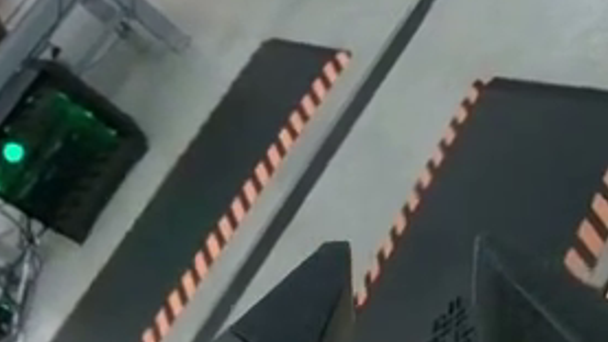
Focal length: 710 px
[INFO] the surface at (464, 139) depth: 1.73 m
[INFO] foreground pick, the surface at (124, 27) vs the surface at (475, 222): the surface at (475, 222)
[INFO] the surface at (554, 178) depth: 1.51 m
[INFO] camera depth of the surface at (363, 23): 2.30 m
